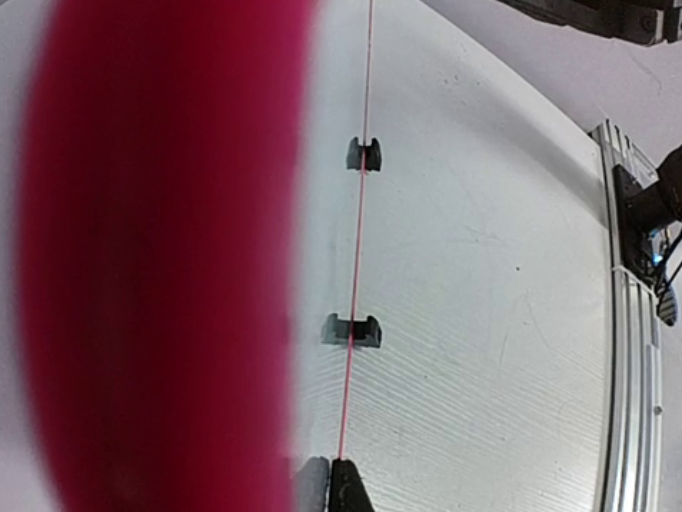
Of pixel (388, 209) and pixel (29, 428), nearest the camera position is pixel (29, 428).
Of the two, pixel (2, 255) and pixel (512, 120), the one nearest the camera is pixel (2, 255).
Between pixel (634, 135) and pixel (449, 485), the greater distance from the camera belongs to pixel (634, 135).
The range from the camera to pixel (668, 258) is 61 cm.
